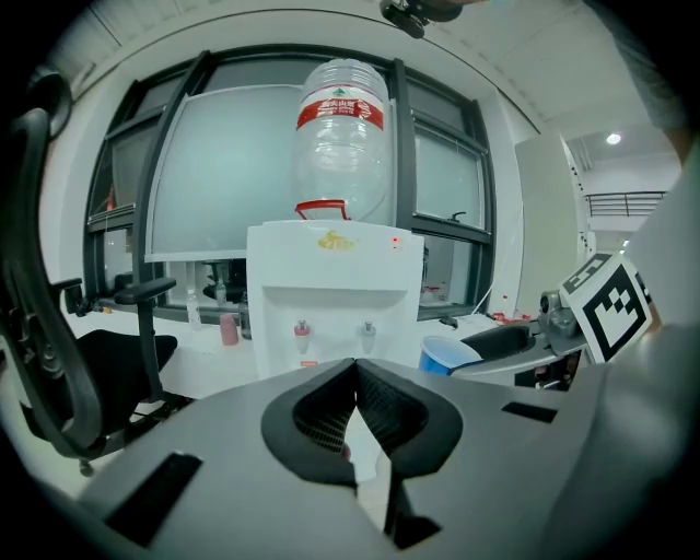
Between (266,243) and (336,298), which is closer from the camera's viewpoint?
(266,243)

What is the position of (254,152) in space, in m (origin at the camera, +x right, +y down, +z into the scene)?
(-0.544, -0.717, 0.709)

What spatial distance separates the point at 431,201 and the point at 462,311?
86.7 centimetres

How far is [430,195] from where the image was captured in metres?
0.972

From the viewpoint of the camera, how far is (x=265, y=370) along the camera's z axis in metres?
0.258

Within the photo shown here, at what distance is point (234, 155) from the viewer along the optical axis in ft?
2.241

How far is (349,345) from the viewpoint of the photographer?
30.3 centimetres

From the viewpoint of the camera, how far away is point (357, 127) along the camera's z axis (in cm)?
24.9

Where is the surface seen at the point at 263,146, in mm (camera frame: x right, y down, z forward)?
(-498, -759, 713)

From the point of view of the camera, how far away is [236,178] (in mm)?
718

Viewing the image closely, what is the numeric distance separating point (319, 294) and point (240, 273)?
2.971 ft

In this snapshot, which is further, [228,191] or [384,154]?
[228,191]

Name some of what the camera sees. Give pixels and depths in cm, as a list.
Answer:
- pink bottle (228,327): 60.0 cm

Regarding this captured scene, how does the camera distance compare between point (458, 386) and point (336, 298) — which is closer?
point (458, 386)

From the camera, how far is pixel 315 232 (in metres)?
0.233

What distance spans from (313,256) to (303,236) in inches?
1.28

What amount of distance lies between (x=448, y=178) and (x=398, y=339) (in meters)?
1.272

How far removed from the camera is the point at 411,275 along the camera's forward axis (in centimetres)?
26.3
